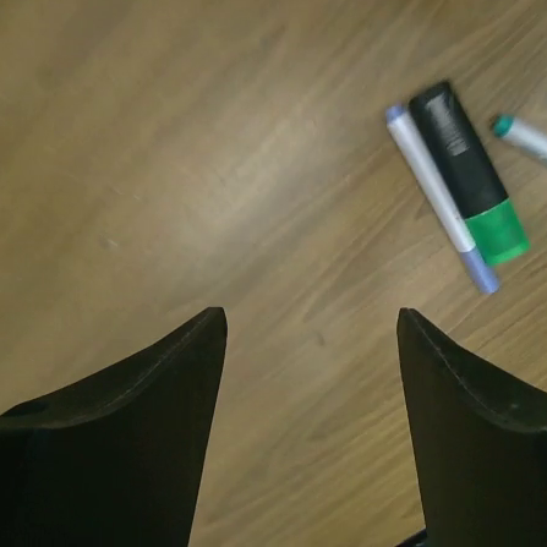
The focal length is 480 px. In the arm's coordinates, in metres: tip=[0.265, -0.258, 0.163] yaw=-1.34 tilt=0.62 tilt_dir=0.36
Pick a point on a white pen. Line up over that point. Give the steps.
White pen: pixel (403, 127)
Where the gripper would land: (343, 227)
Error right in the image ≈ 0.034 m
Error up in the image ≈ 0.060 m
Image right, in the arm's axes = (cos(yaw), sin(yaw)) = (cos(-1.34), sin(-1.34)) = (0.229, -0.973)
Image up, in the arm's axes = (-sin(yaw), cos(yaw)) = (0.973, 0.229)
Move = error right · image right + error up · image up = 0.034 · (0.229, -0.973) + 0.060 · (0.973, 0.229) = (0.066, -0.019) m
New position = tip + move = (0.265, -0.258) + (0.066, -0.019) = (0.331, -0.277) m
Distance to move = √(0.066² + (-0.019)²) = 0.069 m
Lined up before the move (within 0.02 m)? 0.069 ≥ 0.02, so no
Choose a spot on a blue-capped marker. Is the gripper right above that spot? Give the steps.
Blue-capped marker: pixel (519, 133)
Where the gripper would land: (343, 227)
Error right in the image ≈ 0.096 m
Error up in the image ≈ 0.056 m
Image right, in the arm's axes = (cos(yaw), sin(yaw)) = (cos(-1.34), sin(-1.34)) = (0.229, -0.973)
Image up, in the arm's axes = (-sin(yaw), cos(yaw)) = (0.973, 0.229)
Move = error right · image right + error up · image up = 0.096 · (0.229, -0.973) + 0.056 · (0.973, 0.229) = (0.076, -0.081) m
New position = tip + move = (0.265, -0.258) + (0.076, -0.081) = (0.341, -0.339) m
Distance to move = √(0.076² + (-0.081)²) = 0.111 m
Lined up (within 0.02 m)? 0.111 ≥ 0.02, so no
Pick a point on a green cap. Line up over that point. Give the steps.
Green cap: pixel (497, 231)
Where the gripper would land: (343, 227)
Error right in the image ≈ 0.088 m
Error up in the image ≈ 0.003 m
Image right, in the arm's axes = (cos(yaw), sin(yaw)) = (cos(-1.34), sin(-1.34)) = (0.229, -0.973)
Image up, in the arm's axes = (-sin(yaw), cos(yaw)) = (0.973, 0.229)
Move = error right · image right + error up · image up = 0.088 · (0.229, -0.973) + 0.003 · (0.973, 0.229) = (0.023, -0.085) m
New position = tip + move = (0.265, -0.258) + (0.023, -0.085) = (0.288, -0.343) m
Distance to move = √(0.023² + (-0.085)²) = 0.088 m
Lined up before the move (within 0.02 m)? 0.088 ≥ 0.02, so no
